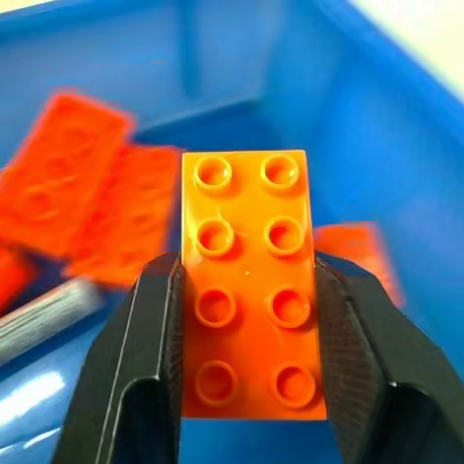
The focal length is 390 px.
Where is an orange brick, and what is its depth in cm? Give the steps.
Pixel: (250, 281)
Opposite edges: (251, 150), (255, 418)
Size in the image = √((255 - 251)² + (418 - 150)²) = 268 px
Physical size ≈ 6.0 cm
Distance = focal length × physical size / size in the image = 390 × 6.0 / 268 = 8.7 cm
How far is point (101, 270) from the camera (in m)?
0.134
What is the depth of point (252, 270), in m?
0.087
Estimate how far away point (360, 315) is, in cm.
6.5
